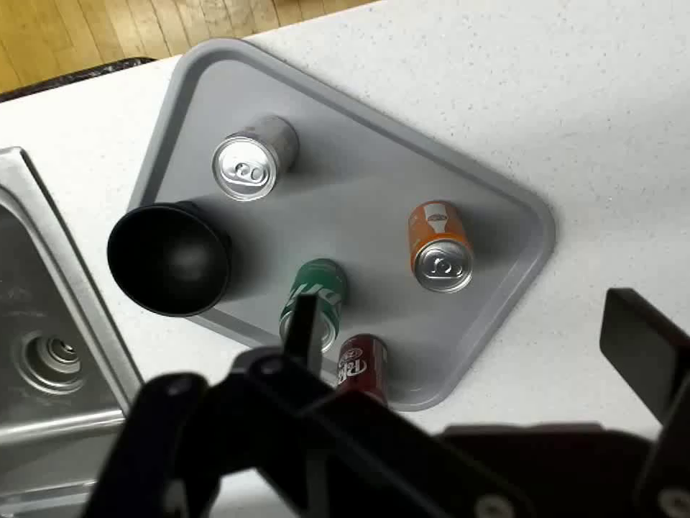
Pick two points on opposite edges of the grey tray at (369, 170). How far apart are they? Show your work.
Real size ≈ 41.4 cm
Opposite edges: (149, 145), (499, 325)
Size in pixels = √((499 - 149)² + (325 - 145)²) = 394 px
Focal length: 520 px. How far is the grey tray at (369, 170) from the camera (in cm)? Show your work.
Distance = focal length · real size / size in pixels = 520 · 41.4 / 394 = 54.6 cm
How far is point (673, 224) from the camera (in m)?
0.548
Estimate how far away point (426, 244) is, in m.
0.455
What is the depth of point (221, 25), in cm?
129.4
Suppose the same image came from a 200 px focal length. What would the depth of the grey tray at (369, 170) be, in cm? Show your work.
Distance = focal length · real size / size in pixels = 200 · 41.4 / 394 = 21.0 cm
